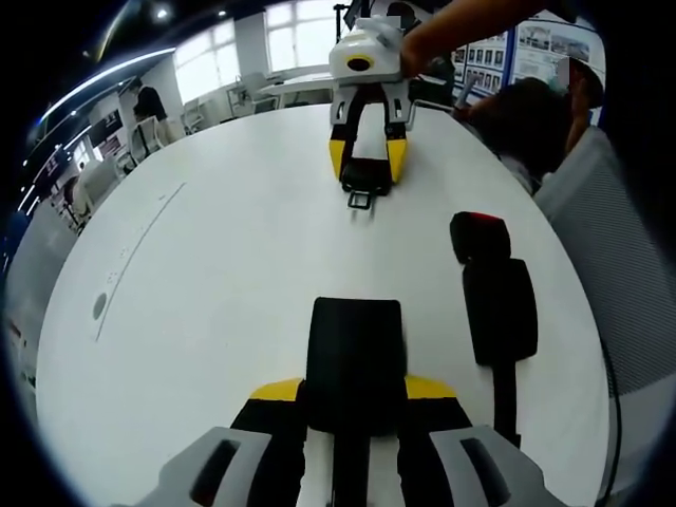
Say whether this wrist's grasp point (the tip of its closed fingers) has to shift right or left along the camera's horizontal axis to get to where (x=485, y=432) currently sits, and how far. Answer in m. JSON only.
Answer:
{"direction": "right", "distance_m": 0.041}

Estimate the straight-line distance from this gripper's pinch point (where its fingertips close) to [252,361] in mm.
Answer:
69

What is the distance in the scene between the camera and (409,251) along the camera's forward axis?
0.591ft

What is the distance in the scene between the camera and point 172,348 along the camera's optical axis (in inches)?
5.22

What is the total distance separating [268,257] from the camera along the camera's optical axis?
7.18 inches

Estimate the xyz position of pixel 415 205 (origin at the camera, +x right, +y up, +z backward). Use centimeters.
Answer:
(6.9, 6.7, -21.6)

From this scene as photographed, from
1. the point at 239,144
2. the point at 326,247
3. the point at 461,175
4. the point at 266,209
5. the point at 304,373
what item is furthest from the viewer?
the point at 239,144

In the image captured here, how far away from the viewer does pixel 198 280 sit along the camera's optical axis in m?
0.171

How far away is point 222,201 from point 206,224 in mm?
43

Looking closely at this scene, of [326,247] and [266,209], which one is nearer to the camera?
[326,247]

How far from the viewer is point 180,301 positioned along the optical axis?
15.8 centimetres

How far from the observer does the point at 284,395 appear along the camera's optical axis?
8.4 centimetres

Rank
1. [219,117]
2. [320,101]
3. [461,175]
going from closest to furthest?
[461,175] < [320,101] < [219,117]

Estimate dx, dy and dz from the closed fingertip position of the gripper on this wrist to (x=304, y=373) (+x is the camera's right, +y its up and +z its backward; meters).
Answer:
(-0.031, -0.006, -0.011)

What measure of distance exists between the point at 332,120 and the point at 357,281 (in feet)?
0.632

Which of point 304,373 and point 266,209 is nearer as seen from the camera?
point 304,373

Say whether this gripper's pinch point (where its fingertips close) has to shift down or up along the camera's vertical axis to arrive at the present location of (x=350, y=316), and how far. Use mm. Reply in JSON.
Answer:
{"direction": "up", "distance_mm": 36}

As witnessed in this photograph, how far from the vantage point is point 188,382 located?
0.386 ft

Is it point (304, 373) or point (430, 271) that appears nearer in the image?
point (304, 373)

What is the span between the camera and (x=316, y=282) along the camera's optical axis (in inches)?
6.53

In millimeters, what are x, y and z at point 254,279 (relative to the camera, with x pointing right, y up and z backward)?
(-76, -7, -169)

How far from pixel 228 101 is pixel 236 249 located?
415.7 cm

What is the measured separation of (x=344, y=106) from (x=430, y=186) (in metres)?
0.140

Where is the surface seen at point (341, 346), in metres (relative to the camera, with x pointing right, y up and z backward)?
(-0.003, -0.036, -0.100)

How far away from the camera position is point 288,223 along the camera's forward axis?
206 millimetres

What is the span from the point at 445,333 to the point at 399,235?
0.307 feet

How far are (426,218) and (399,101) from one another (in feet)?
0.460
